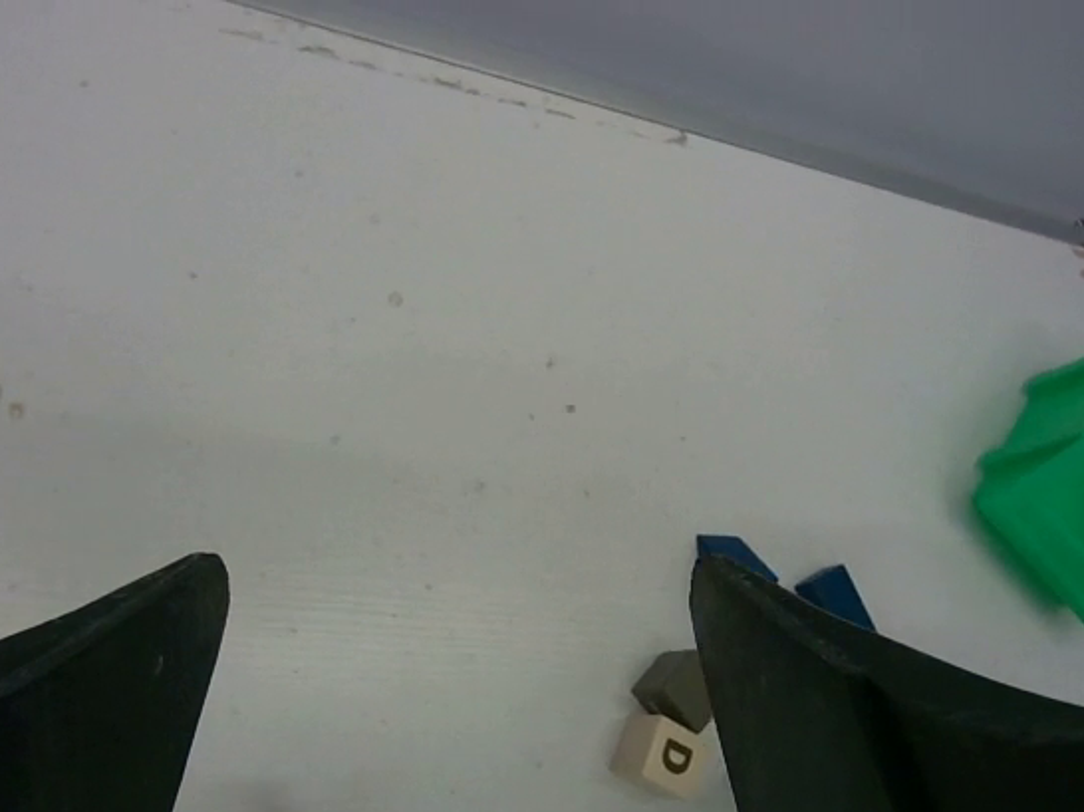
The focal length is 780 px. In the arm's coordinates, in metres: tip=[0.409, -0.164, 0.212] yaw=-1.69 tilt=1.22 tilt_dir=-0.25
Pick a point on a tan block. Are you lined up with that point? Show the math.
Tan block: pixel (660, 755)
Spot straight below the gripper: (303, 701)
Gap right in the image ≈ 0.161 m
Gap up in the image ≈ -0.023 m
Image right, in the arm's axes = (cos(yaw), sin(yaw)) = (cos(-1.69), sin(-1.69)) = (-0.119, -0.993)
Image up, in the arm's axes = (-sin(yaw), cos(yaw)) = (0.993, -0.119)
Move = gap right · image right + gap up · image up = 0.161 · (-0.119, -0.993) + (-0.023) · (0.993, -0.119) = (-0.042, -0.157) m
New position = tip + move = (0.409, -0.164) + (-0.042, -0.157) = (0.367, -0.321) m
Length of the move = √((-0.042)² + (-0.157)²) = 0.163 m
Lined up (within 0.02 m)? 0.163 ≥ 0.02, so no
